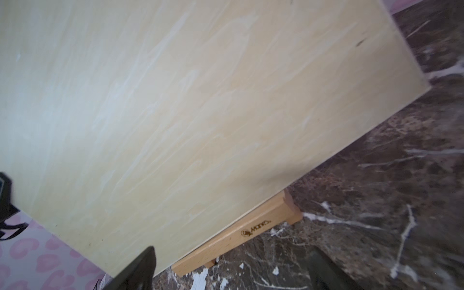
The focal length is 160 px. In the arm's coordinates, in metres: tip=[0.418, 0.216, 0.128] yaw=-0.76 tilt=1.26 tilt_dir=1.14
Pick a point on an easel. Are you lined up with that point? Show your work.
Easel: at (278, 210)
Spot straight below the gripper: (318, 257)
Gap right in the image: about -0.008 m
Gap up in the image: about 0.033 m
Image right, in the arm's axes = (cos(yaw), sin(yaw)) = (cos(-0.76), sin(-0.76)) = (0.725, -0.689)
Image up, in the arm's axes = (-sin(yaw), cos(yaw)) = (0.689, 0.725)
Move = gap right * image right + gap up * image up = -0.008 * (0.725, -0.689) + 0.033 * (0.689, 0.725) = (0.017, 0.029) m
Goal = tip + move = (0.418, 0.216) + (0.017, 0.029) = (0.435, 0.245) m
Length of the move = sqrt(0.017^2 + 0.029^2) = 0.034 m
Lined up (within 0.02 m)? 0.034 >= 0.02, so no
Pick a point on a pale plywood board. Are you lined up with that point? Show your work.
Pale plywood board: at (171, 108)
Spot straight below the gripper: (318, 257)
Gap right in the image: about -0.033 m
Gap up in the image: about 0.097 m
Image right, in the arm's axes = (cos(yaw), sin(yaw)) = (cos(-0.76), sin(-0.76)) = (0.725, -0.689)
Image up, in the arm's axes = (-sin(yaw), cos(yaw)) = (0.689, 0.725)
Move = gap right * image right + gap up * image up = -0.033 * (0.725, -0.689) + 0.097 * (0.689, 0.725) = (0.043, 0.093) m
Goal = tip + move = (0.418, 0.216) + (0.043, 0.093) = (0.461, 0.309) m
Length of the move = sqrt(0.043^2 + 0.093^2) = 0.102 m
Lined up (within 0.02 m)? 0.102 >= 0.02, so no
